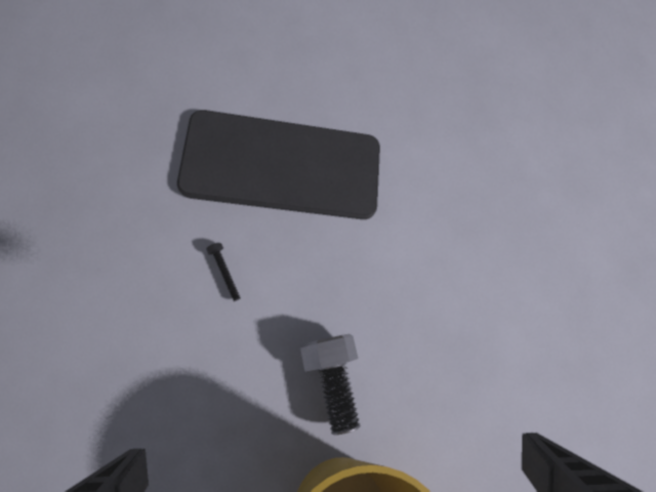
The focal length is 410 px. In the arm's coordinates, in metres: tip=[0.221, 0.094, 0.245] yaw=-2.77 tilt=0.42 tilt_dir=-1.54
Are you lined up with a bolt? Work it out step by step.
Bolt: pixel (334, 378)
Spot straight below the gripper: (297, 402)
Gap right in the picture ≈ 0.022 m
Gap up in the picture ≈ 0.014 m
Picture right, in the arm's axes = (cos(yaw), sin(yaw)) = (cos(-2.77), sin(-2.77)) = (-0.932, -0.363)
Picture up, in the arm's axes = (-sin(yaw), cos(yaw)) = (0.363, -0.932)
Move = gap right × picture right + gap up × picture up = 0.022 × (-0.932, -0.363) + 0.014 × (0.363, -0.932) = (-0.015, -0.021) m
Target = tip + move = (0.221, 0.094) + (-0.015, -0.021) = (0.206, 0.073) m
Length of the move = √((-0.015)² + (-0.021)²) = 0.026 m
Lined up (within 0.02 m)? 0.026 ≥ 0.02, so no
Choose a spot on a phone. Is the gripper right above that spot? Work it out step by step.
Phone: pixel (279, 165)
Spot straight below the gripper: (297, 402)
Gap right in the picture ≈ -0.012 m
Gap up in the picture ≈ 0.168 m
Picture right, in the arm's axes = (cos(yaw), sin(yaw)) = (cos(-2.77), sin(-2.77)) = (-0.932, -0.363)
Picture up, in the arm's axes = (-sin(yaw), cos(yaw)) = (0.363, -0.932)
Move = gap right × picture right + gap up × picture up = -0.012 × (-0.932, -0.363) + 0.168 × (0.363, -0.932) = (0.072, -0.152) m
Target = tip + move = (0.221, 0.094) + (0.072, -0.152) = (0.293, -0.058) m
Length of the move = √(0.072² + (-0.152)²) = 0.168 m
Lined up (within 0.02 m)? 0.168 ≥ 0.02, so no
